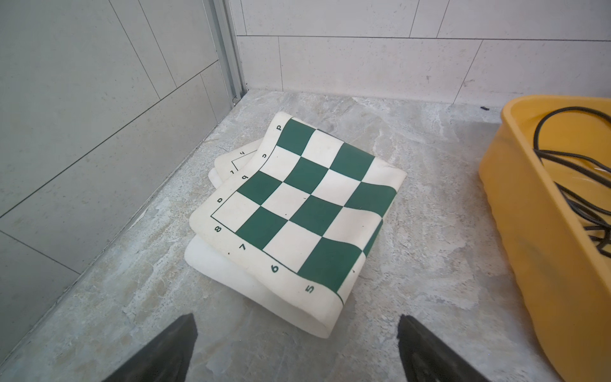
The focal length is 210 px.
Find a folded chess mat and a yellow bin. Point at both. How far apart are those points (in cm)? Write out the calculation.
Folded chess mat: at (298, 205), depth: about 21.0 cm
Yellow bin: at (535, 248), depth: about 14.0 cm
Offset in the image plane: about 15.7 cm
Depth offset = 21.0 - 14.0 = 7.0 cm
Straight-line distance = sqrt(offset in the image plane^2 + depth offset^2) = sqrt(15.7^2 + 7.0^2) = 17.2 cm
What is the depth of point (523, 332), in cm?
14.1
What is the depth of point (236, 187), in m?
0.239
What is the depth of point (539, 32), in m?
0.283
